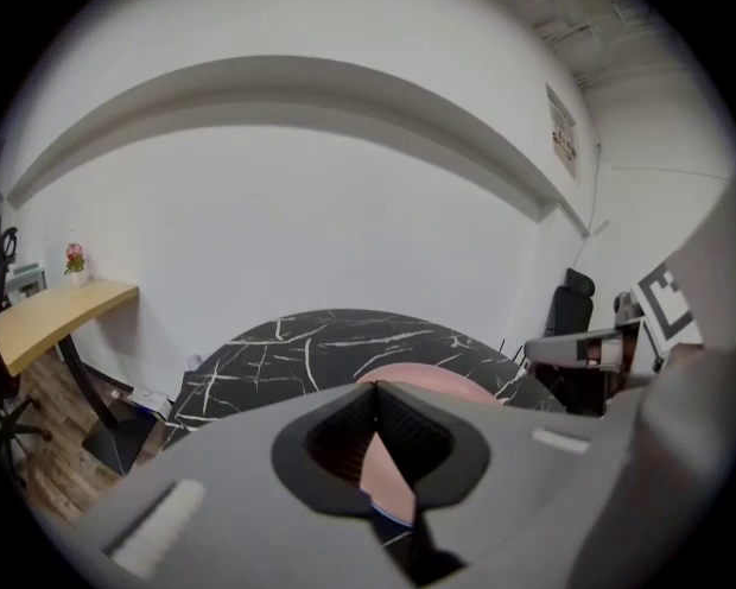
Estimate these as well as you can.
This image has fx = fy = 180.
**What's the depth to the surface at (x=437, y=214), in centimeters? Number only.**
62.8

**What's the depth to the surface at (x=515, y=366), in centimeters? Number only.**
41.4

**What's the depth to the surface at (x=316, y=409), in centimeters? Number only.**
7.3

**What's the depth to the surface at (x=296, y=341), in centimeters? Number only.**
39.7

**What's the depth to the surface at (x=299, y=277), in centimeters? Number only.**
57.8

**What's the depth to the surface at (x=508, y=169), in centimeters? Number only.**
60.5

